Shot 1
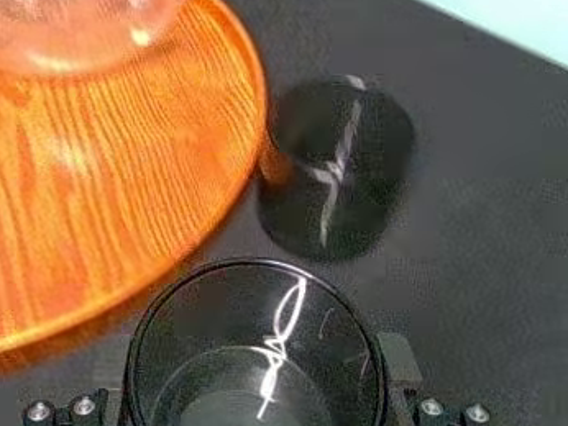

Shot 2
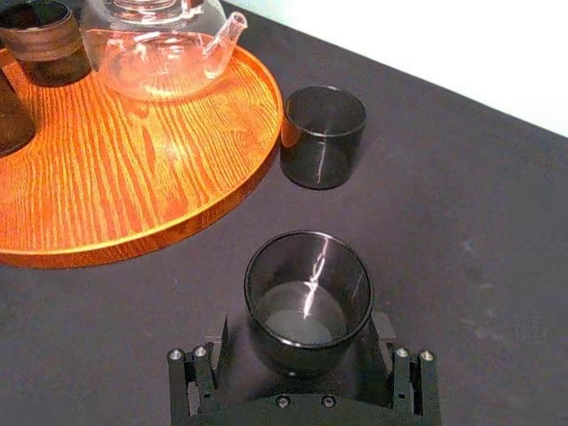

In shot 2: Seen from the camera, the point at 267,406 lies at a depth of 121mm.
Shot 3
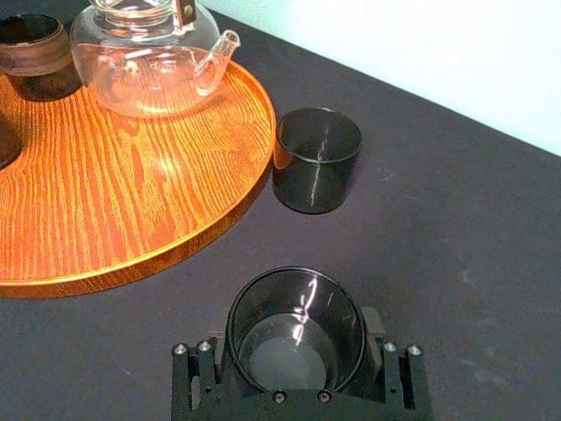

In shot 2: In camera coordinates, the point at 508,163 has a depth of 323mm.
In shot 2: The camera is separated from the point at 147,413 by 186mm.
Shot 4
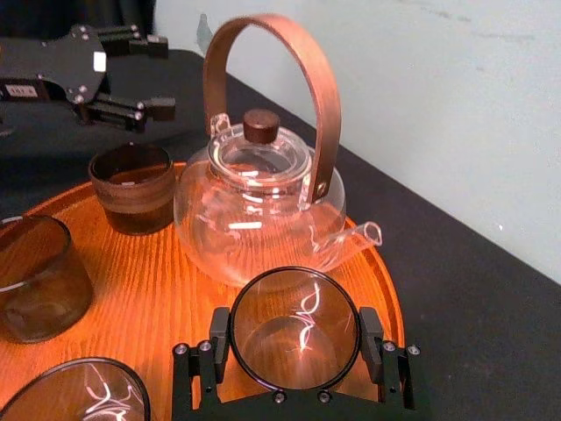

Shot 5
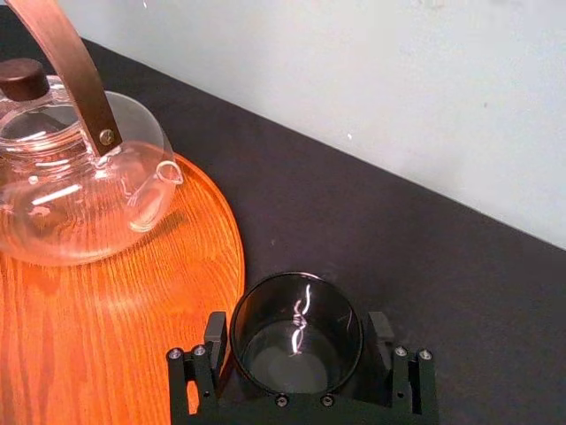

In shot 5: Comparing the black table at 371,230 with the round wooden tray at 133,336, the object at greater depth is the black table.
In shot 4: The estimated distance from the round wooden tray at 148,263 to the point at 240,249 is 97mm.
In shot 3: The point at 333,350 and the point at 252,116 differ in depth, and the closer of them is the point at 333,350.
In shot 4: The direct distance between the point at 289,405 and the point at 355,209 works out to 275mm.
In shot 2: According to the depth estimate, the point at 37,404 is 186mm from the camera.
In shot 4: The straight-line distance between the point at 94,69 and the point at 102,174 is 88mm.
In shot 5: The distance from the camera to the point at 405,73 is 275mm.
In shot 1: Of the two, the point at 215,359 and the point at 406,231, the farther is the point at 406,231.
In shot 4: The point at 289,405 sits 121mm from the camera.
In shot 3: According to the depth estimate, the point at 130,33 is 292mm from the camera.
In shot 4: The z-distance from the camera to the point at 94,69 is 277mm.
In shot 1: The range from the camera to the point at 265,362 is 203mm.
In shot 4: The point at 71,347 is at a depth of 234mm.
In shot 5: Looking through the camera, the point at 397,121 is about 305mm away.
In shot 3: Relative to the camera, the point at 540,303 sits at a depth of 238mm.
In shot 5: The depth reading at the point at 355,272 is 262mm.
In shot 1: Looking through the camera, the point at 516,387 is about 273mm away.
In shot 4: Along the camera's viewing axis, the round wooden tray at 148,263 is 296mm out.
